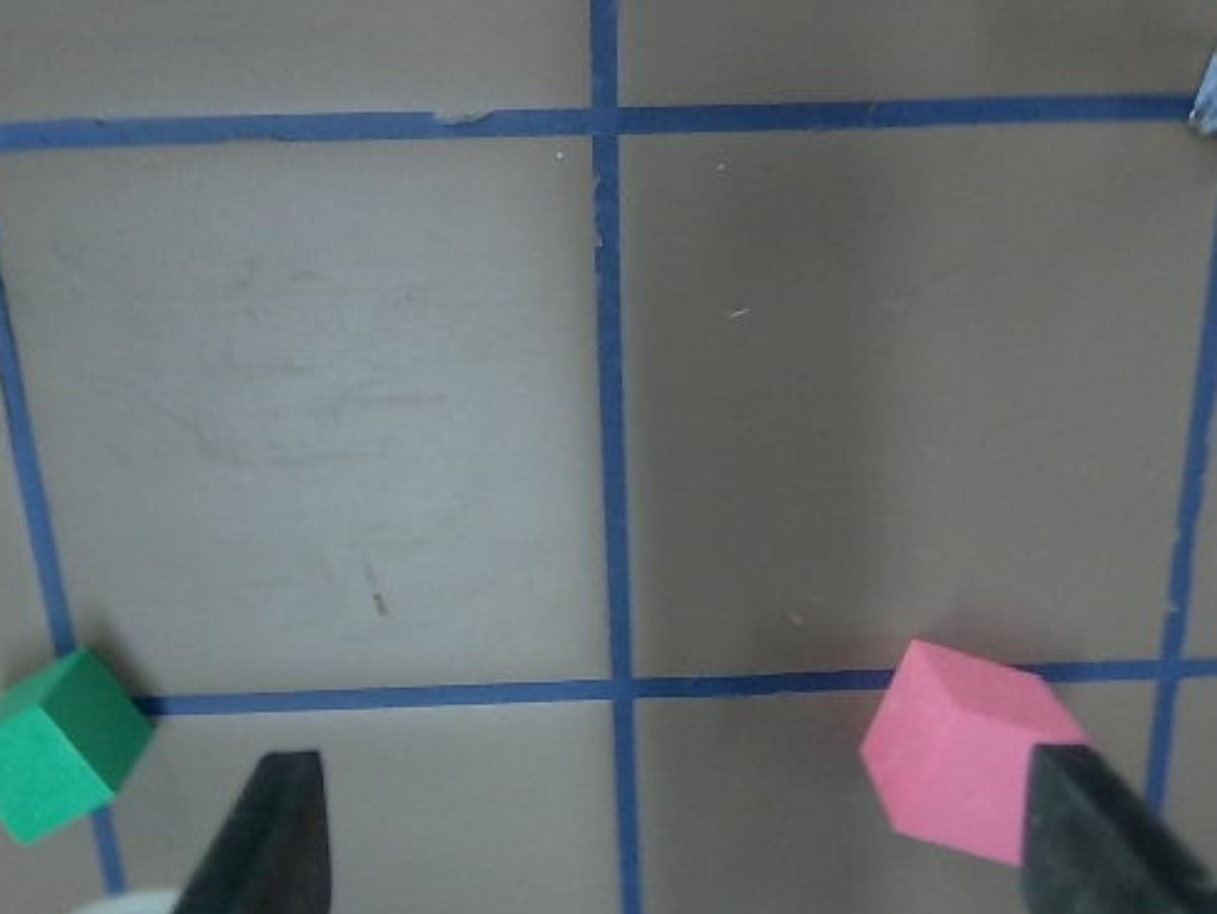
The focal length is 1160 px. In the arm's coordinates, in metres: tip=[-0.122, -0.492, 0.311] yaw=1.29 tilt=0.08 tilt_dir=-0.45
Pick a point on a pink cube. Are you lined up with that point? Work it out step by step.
Pink cube: at (961, 720)
Going straight down, the gripper lands at: (648, 358)
Error right in the image ≈ 0.118 m
Error up in the image ≈ -0.131 m
Image right, in the arm's axes = (cos(yaw), sin(yaw)) = (cos(1.29), sin(1.29)) = (0.277, 0.961)
Image up, in the arm's axes = (-sin(yaw), cos(yaw)) = (-0.961, 0.277)
Move = error right × image right + error up × image up = 0.118 × (0.277, 0.961) + (-0.131) × (-0.961, 0.277) = (0.159, 0.077) m
Goal = tip + move = (-0.122, -0.492) + (0.159, 0.077) = (0.037, -0.415) m
Length of the move = √(0.159² + 0.077²) = 0.177 m
Lined up (within 0.02 m)? 0.177 ≥ 0.02, so no
